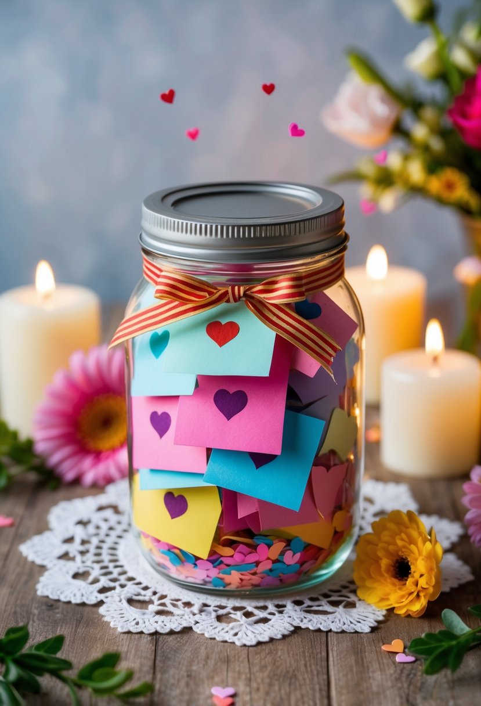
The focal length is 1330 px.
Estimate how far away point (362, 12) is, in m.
0.906
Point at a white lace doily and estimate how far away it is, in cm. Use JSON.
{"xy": [129, 579], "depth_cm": 59.2}
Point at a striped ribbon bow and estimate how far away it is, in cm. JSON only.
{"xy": [252, 296], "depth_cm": 53.9}
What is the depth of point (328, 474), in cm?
56.2
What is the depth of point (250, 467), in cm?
54.4
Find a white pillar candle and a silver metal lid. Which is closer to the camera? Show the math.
White pillar candle: at (430, 409), depth ~ 68.8 cm
Silver metal lid: at (243, 221), depth ~ 52.9 cm
Comparison: 52.9 < 68.8
Answer: silver metal lid
